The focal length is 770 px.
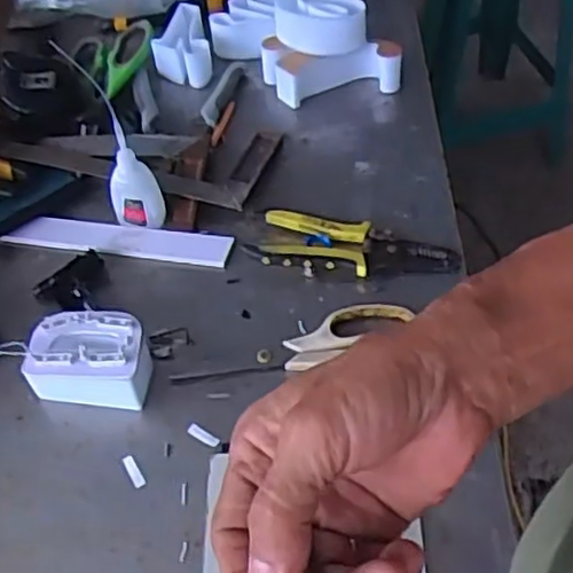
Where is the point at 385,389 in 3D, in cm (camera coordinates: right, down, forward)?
(3.6, 3.8, 28.5)

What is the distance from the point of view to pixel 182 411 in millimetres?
569

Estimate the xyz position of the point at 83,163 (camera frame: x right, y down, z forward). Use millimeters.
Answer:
(-193, -117, 724)

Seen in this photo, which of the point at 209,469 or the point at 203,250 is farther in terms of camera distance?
the point at 203,250

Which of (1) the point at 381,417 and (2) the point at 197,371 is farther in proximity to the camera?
(2) the point at 197,371

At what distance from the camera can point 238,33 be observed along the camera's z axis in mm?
820

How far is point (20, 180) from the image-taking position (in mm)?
698

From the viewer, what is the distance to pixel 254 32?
0.82 meters

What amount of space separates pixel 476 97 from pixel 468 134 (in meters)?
0.10

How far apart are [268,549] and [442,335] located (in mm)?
104

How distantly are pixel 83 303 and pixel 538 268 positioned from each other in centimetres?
40.7

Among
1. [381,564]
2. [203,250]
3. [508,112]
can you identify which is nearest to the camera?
[381,564]

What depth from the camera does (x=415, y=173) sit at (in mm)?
712

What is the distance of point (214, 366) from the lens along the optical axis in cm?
59.1

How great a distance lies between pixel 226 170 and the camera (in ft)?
2.38

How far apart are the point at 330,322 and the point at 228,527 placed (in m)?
0.31

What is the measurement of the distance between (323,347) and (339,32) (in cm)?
33.5

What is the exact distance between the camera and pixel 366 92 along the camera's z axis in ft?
2.61

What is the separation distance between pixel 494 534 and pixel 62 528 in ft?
0.93

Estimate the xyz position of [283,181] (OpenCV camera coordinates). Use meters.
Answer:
(-0.003, -0.095, 0.696)

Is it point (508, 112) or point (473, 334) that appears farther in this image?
point (508, 112)

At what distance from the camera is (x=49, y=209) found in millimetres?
689

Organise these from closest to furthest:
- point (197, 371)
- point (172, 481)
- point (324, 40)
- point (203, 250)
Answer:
point (172, 481)
point (197, 371)
point (203, 250)
point (324, 40)
